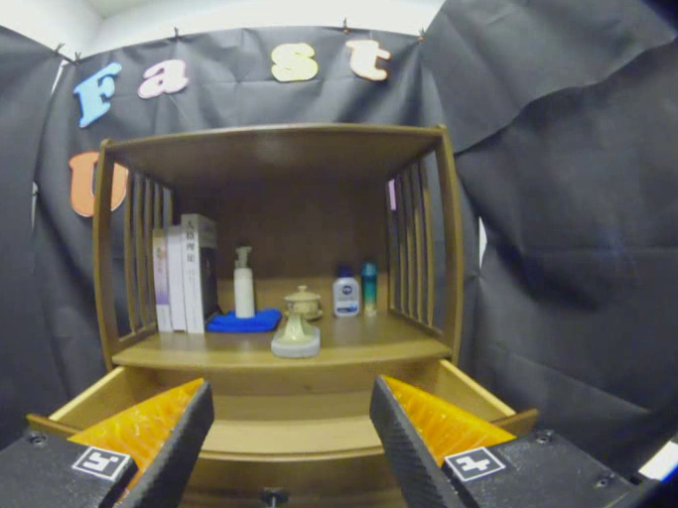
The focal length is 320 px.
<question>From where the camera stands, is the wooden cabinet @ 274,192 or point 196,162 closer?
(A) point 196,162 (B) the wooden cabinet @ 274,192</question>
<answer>A</answer>
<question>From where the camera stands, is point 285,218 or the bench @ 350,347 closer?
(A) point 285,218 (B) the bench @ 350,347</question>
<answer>B</answer>
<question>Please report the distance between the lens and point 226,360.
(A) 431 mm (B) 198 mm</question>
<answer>A</answer>
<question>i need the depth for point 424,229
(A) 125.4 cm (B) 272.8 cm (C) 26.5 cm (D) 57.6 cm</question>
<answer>D</answer>
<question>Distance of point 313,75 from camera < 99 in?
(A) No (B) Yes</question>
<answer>B</answer>
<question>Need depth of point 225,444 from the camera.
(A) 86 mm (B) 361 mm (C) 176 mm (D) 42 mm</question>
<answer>B</answer>
